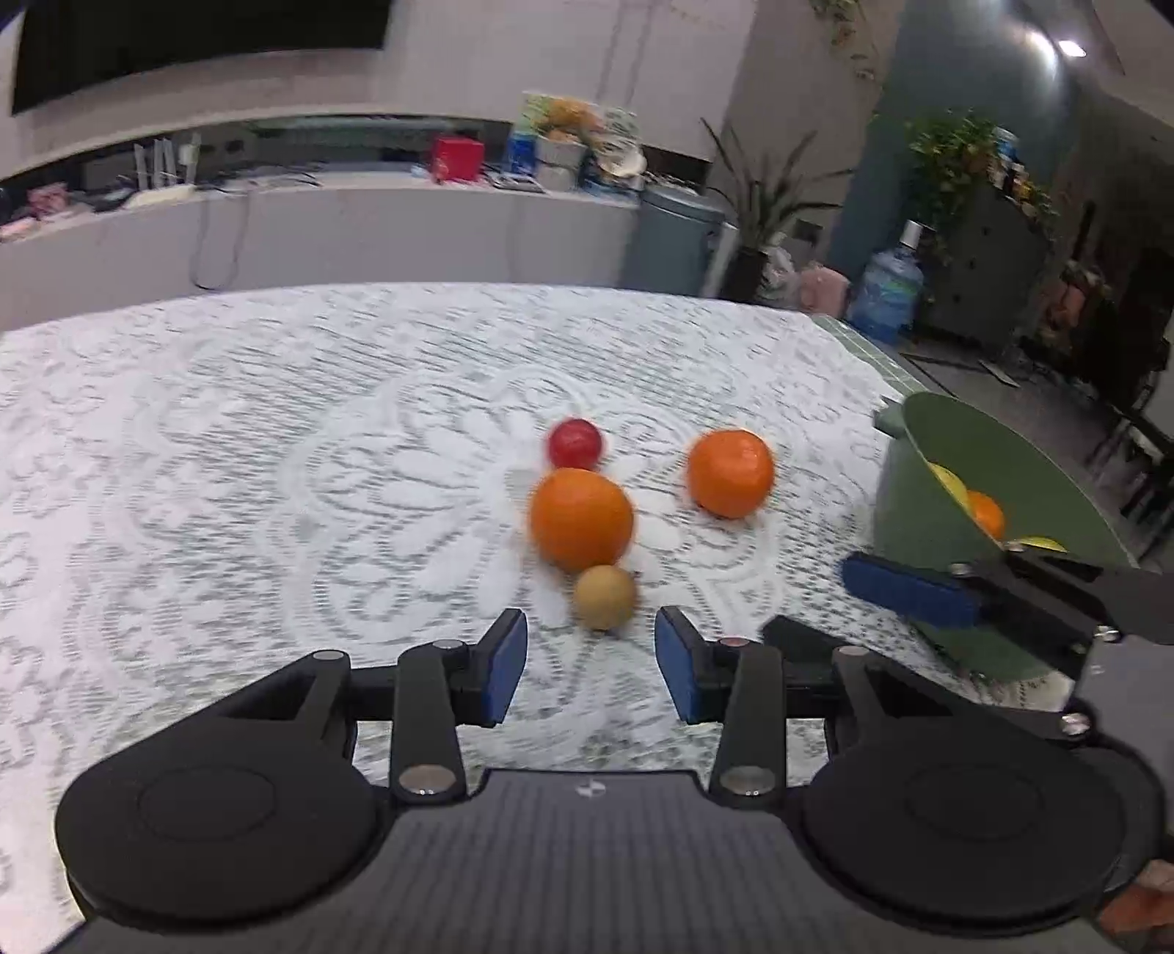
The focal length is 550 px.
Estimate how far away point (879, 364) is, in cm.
58.3
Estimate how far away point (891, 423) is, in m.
0.246
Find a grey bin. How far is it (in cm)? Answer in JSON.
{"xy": [679, 227], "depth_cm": 136.2}
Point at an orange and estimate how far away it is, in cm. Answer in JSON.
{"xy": [580, 518], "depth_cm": 21.3}
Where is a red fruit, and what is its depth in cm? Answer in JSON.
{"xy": [577, 442], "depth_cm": 27.3}
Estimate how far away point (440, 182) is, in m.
1.319
